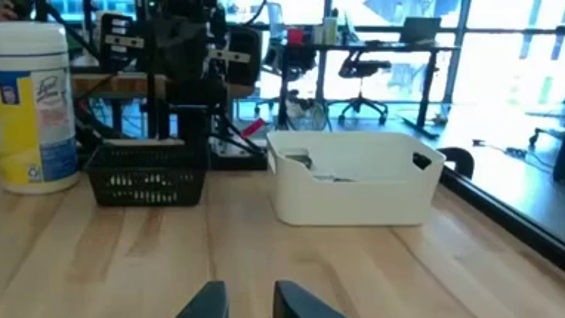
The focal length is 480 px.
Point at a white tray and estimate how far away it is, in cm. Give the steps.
Position in the image: (363, 188)
Endpoints: (274, 178), (438, 178)
Apparent size = 438 - 274 = 164 px
Real size ≈ 18.4 cm
Distance from the camera = focal length · real size / apparent size = 480 · 18.4 / 164 = 53.9 cm
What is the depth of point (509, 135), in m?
3.96
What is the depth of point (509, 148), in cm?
377.2
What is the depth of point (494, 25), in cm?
407.0
